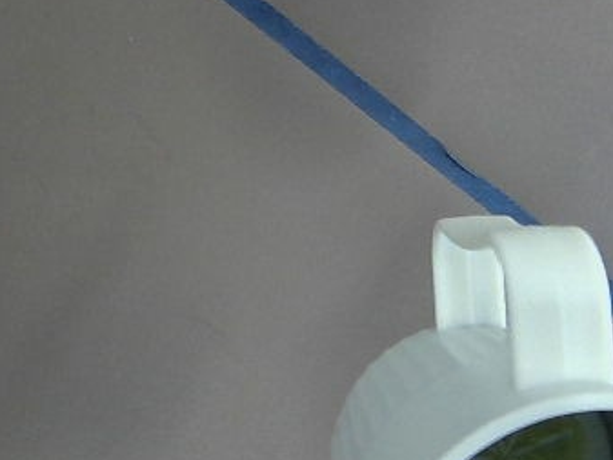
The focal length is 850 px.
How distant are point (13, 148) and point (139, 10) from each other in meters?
0.072

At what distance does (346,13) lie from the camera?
13.00 inches

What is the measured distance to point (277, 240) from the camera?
0.350 meters

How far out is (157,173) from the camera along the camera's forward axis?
334mm

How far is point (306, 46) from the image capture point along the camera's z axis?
13.03 inches

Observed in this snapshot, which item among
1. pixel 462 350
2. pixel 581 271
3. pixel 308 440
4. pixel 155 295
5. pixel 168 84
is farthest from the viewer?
pixel 308 440

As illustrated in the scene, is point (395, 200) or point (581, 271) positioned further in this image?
point (395, 200)

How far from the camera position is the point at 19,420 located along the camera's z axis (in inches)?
13.80

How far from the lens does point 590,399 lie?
0.516ft

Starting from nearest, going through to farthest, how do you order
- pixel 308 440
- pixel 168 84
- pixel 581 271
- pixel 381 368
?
pixel 581 271 < pixel 381 368 < pixel 168 84 < pixel 308 440

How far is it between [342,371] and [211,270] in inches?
2.89

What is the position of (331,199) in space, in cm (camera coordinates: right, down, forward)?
(1.0, -1.3, 34.9)

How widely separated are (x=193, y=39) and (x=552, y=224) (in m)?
0.172

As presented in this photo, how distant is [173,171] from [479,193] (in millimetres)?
128

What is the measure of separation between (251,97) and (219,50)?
0.89 inches

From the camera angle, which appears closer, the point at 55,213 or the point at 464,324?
the point at 464,324

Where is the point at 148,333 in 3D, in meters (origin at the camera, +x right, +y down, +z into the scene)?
(-0.065, 0.042, 0.351)

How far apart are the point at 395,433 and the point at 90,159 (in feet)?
0.633

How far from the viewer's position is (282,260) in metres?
0.353

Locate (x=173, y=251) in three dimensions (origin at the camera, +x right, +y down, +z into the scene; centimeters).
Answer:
(-5.4, 0.9, 34.4)

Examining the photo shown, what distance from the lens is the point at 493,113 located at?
1.153ft

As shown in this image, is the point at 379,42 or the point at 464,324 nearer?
the point at 464,324

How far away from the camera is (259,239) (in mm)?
348
